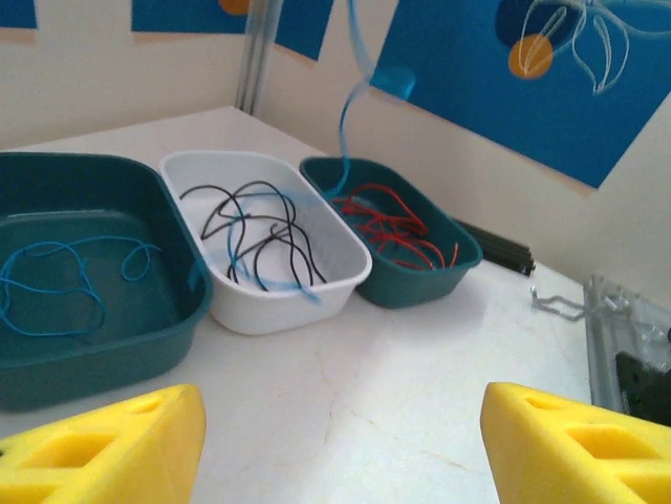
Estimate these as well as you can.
### Tell me the distance from the viewpoint to pixel (610, 439).
about 7.0 centimetres

### Any idea how far pixel (610, 439) is from pixel (237, 154)?
about 48.6 centimetres

### Distance from pixel (28, 71) to pixel (557, 440)?
about 60.9 centimetres

### Guess how far pixel (127, 281) is from the lens.
about 37.0 centimetres

### Estimate the camera's range to pixel (28, 71).
about 47.0 centimetres

### distance camera pixel (557, 440)
about 6.5 centimetres

### How far from the camera would you say pixel (237, 154) is?
about 50.1 centimetres

### Estimate, in the real 3D scene, the distance from pixel (127, 281) to pixel (245, 84).
about 56.8 centimetres

